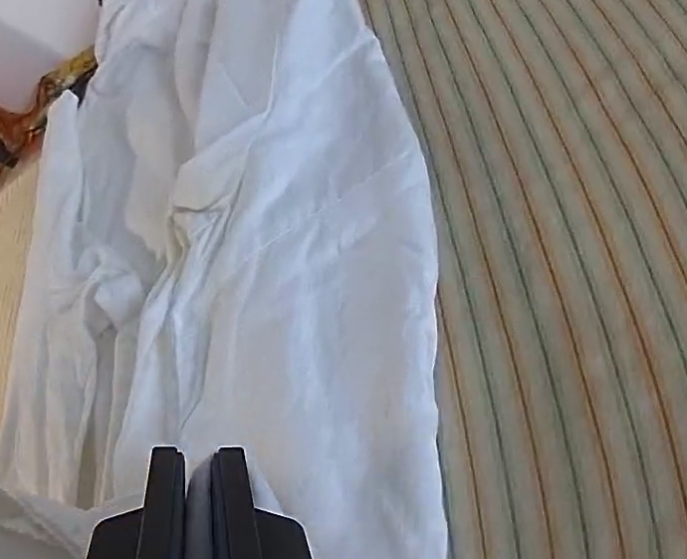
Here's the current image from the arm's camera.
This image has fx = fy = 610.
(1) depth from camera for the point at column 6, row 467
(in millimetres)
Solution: About 250mm
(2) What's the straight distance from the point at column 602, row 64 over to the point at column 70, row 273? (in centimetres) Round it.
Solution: About 26cm
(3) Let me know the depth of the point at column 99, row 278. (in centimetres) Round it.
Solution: About 27cm
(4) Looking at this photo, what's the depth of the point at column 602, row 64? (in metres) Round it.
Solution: About 0.18m
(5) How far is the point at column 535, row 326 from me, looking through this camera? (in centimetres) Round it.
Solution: About 17cm
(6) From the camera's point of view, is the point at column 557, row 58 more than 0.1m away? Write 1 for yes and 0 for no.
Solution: 1
